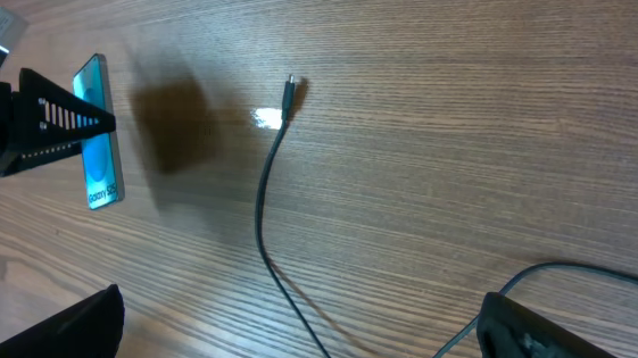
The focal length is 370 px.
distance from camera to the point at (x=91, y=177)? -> About 34.2 centimetres.
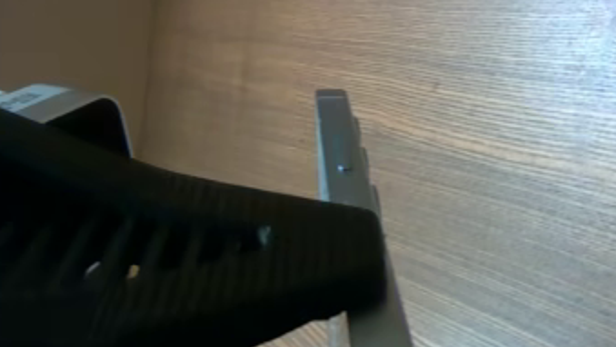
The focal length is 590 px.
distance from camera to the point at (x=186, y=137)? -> About 67.8 centimetres.
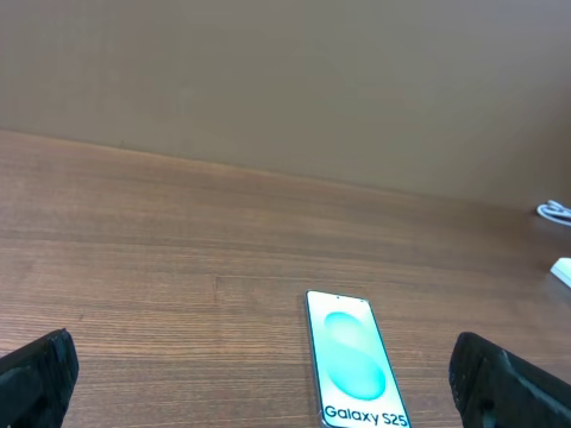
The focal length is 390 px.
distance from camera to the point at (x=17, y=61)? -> About 48.9 centimetres.
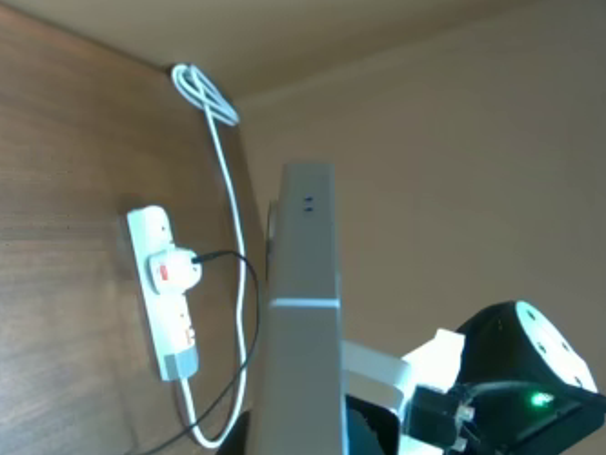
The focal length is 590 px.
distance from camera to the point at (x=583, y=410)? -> About 26.3 centimetres.
